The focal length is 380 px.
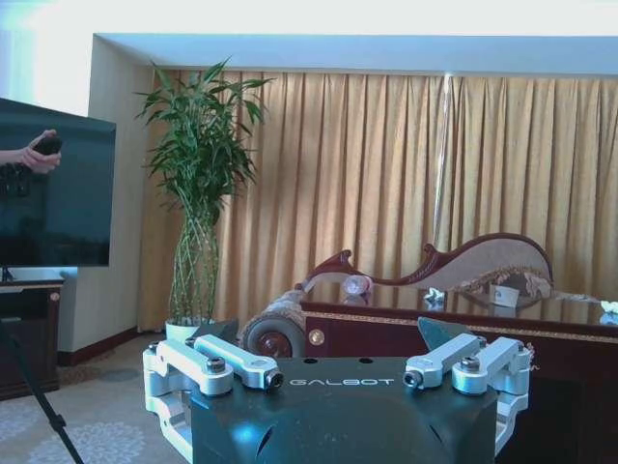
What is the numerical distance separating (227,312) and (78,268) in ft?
3.760

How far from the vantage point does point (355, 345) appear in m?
1.032

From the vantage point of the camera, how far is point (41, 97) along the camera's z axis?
256.8 cm

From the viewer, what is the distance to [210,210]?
2576mm

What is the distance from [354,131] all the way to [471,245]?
51.63 inches

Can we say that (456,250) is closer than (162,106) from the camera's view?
Yes

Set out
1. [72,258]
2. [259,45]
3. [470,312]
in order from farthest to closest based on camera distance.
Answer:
[259,45], [72,258], [470,312]

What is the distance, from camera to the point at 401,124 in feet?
10.144

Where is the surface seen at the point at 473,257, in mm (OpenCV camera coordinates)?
(1080, 134, 2502)

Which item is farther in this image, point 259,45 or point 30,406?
point 259,45

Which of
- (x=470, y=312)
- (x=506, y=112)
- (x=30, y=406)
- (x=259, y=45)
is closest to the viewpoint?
(x=470, y=312)

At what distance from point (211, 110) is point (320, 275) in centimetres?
138.0

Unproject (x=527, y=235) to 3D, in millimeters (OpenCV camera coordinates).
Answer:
(1712, -15, 2969)

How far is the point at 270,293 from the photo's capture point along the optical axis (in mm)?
3198

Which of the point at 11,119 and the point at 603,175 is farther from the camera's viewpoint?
the point at 603,175

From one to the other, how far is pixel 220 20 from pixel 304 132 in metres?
1.059

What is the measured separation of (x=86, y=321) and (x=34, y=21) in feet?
6.838

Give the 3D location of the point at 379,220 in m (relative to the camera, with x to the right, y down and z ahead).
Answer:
(0.565, -0.136, 3.136)

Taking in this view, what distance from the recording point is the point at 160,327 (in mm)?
3322

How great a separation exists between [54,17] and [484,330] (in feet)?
10.422

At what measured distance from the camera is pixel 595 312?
3.591 feet

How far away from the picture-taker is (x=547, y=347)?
97.1 centimetres

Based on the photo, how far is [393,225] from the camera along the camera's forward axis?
3.095m
